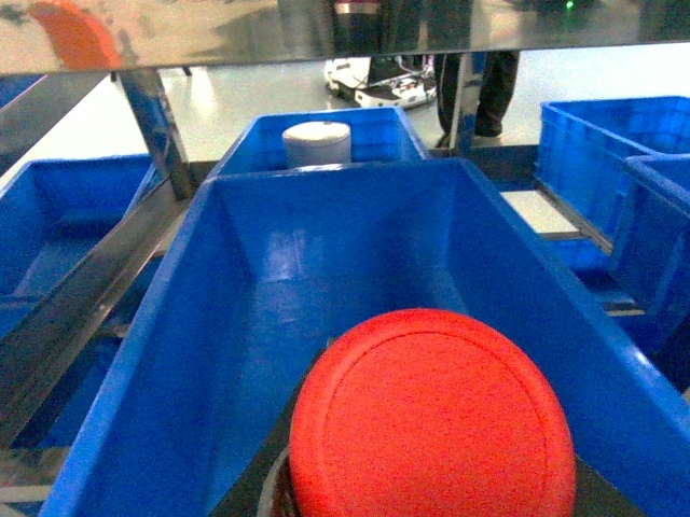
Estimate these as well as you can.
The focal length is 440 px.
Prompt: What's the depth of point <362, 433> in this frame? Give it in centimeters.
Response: approx. 6.0 cm

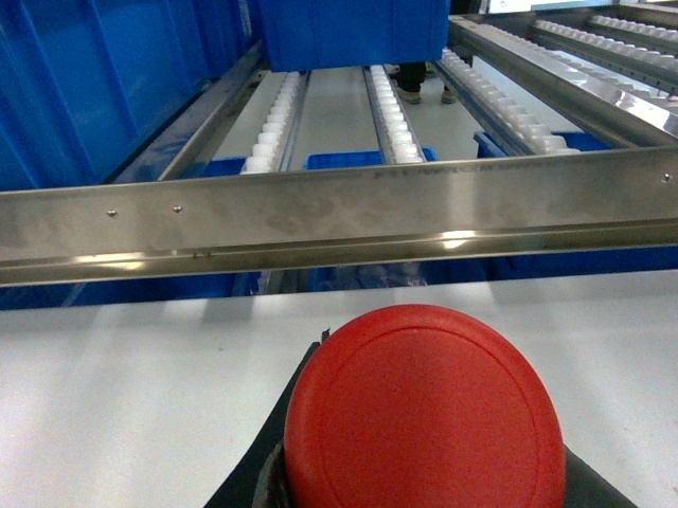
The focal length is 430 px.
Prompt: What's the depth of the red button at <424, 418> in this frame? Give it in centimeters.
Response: approx. 6.3 cm

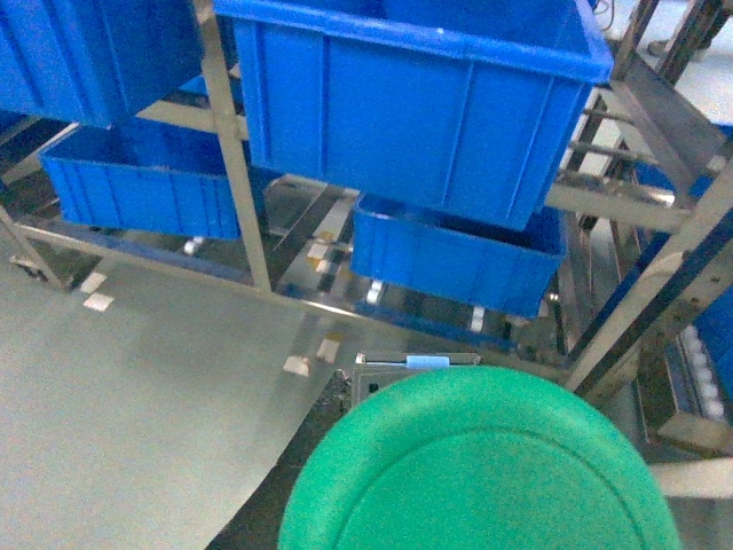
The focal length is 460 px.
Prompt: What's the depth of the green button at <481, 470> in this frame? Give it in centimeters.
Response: approx. 7.6 cm

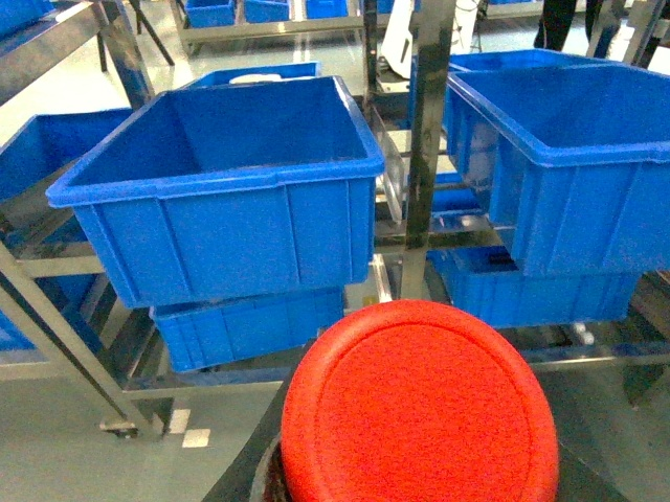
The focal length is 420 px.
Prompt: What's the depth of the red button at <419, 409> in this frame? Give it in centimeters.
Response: approx. 6.4 cm

